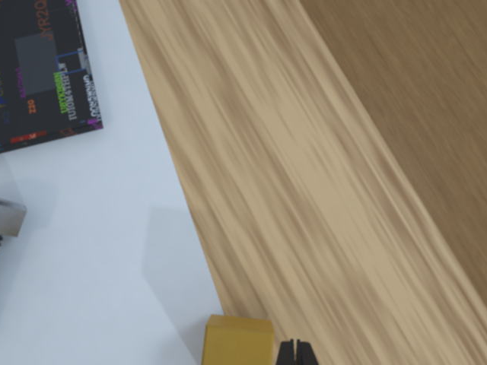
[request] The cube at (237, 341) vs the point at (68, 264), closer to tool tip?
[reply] The cube at (237, 341)
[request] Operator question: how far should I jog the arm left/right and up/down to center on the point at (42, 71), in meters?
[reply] Left 0.146m and up 0.061m
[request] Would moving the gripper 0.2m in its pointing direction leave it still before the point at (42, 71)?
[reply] No
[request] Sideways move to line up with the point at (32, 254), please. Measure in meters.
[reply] Left 0.145m
